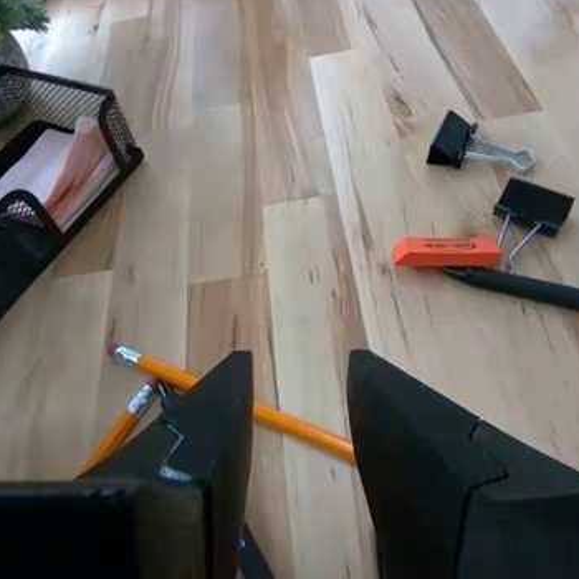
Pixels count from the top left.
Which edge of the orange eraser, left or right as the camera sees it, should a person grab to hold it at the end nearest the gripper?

Left.

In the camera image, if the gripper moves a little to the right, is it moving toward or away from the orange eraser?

Toward.

